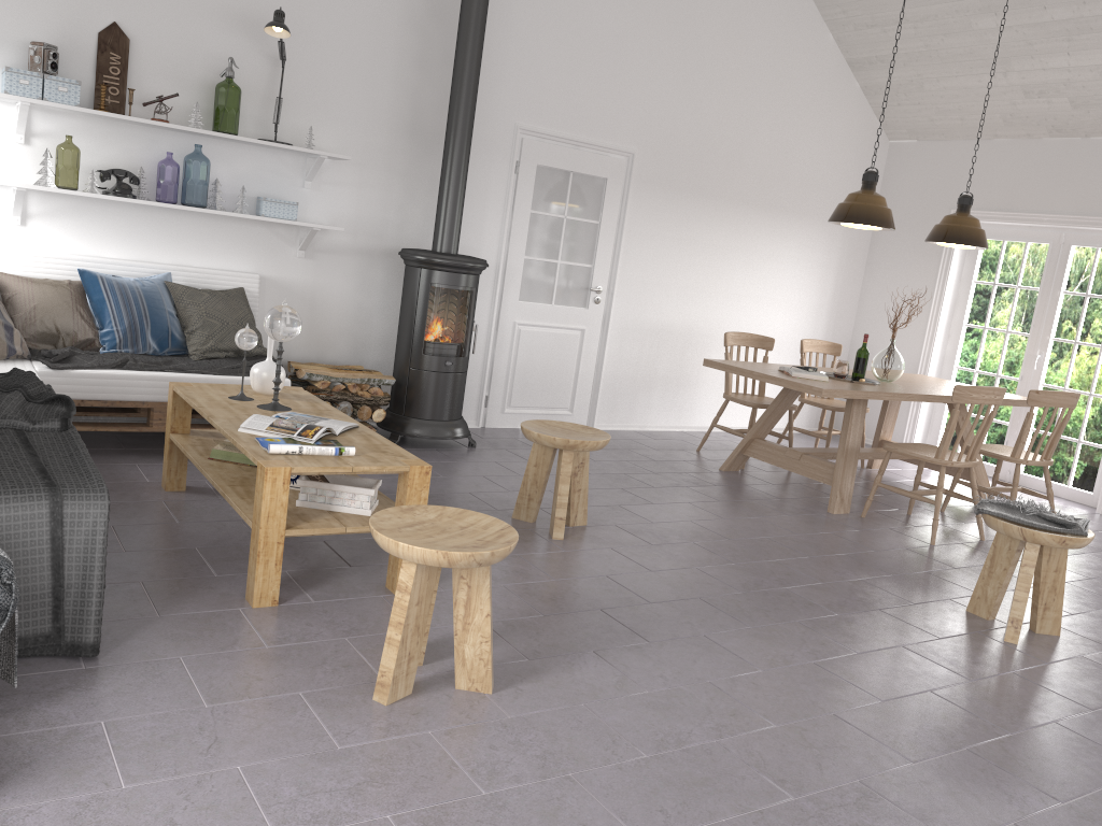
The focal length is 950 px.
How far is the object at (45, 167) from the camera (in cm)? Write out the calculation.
Edge pixels: (46, 148), (44, 187)
True size ≈ 19.6 cm
Size in the image = √((46 - 44)² + (187 - 148)²) = 39 px
Depth = focal length × true size / size in the image = 950 × 19.6 / 39 = 477.4 cm
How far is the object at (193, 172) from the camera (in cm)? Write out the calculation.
Edge pixels: (198, 144), (193, 206)
True size ≈ 34.2 cm
Size in the image = √((198 - 193)² + (206 - 144)²) = 62 px
Depth = focal length × true size / size in the image = 950 × 34.2 / 62 = 524.0 cm
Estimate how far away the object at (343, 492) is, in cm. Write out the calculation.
Edge pixels: (294, 482), (380, 486)
True size ≈ 31.7 cm
Size in the image = √((380 - 294)² + (486 - 482)²) = 86 px
Depth = focal length × true size / size in the image = 950 × 31.7 / 86 = 350.2 cm
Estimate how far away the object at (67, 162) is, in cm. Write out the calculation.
Edge pixels: (68, 135), (66, 189)
True size ≈ 27.6 cm
Size in the image = √((68 - 66)² + (189 - 135)²) = 54 px
Depth = focal length × true size / size in the image = 950 × 27.6 / 54 = 485.6 cm
